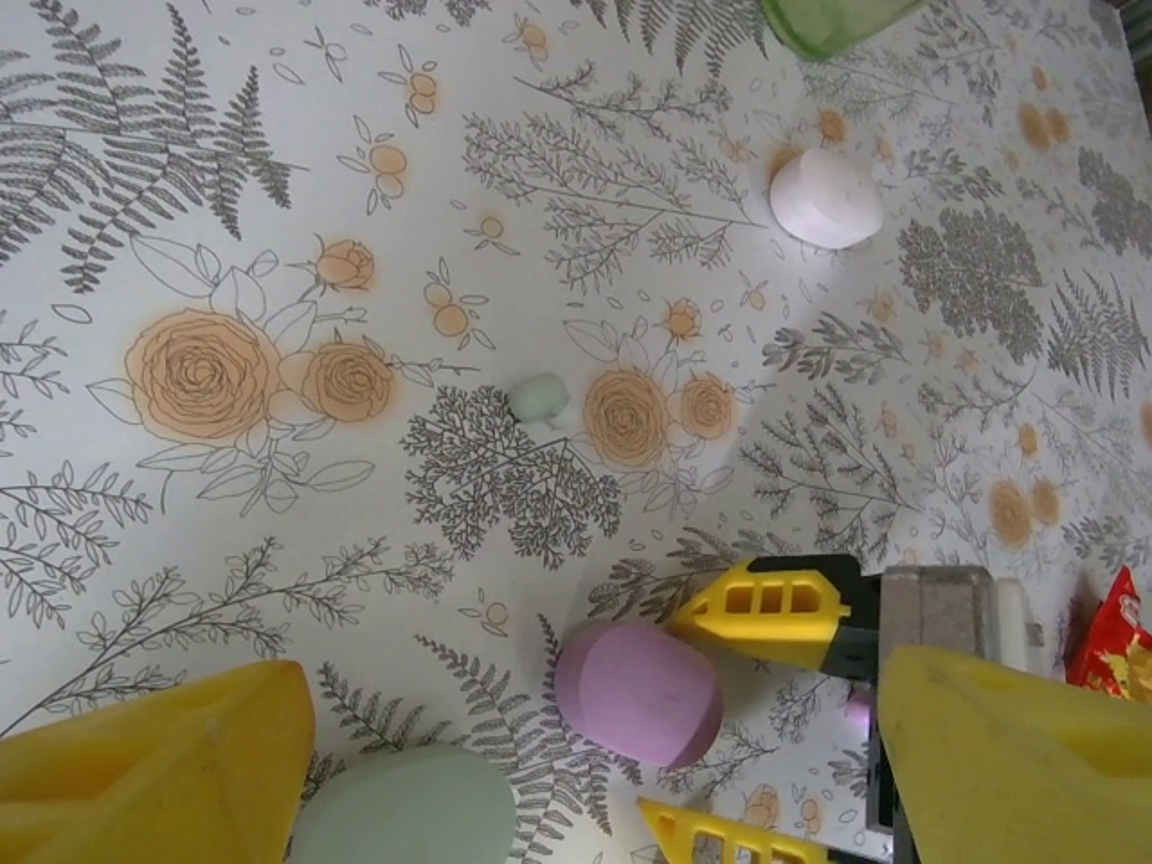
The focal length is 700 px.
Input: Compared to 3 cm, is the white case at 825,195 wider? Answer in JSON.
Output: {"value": true}
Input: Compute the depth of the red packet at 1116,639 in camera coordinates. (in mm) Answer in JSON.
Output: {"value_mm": 389}
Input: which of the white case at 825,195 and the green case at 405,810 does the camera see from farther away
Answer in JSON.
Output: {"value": "white case"}
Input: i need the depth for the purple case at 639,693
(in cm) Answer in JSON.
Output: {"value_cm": 22.5}
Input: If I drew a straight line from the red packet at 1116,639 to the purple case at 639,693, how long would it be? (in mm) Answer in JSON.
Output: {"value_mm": 327}
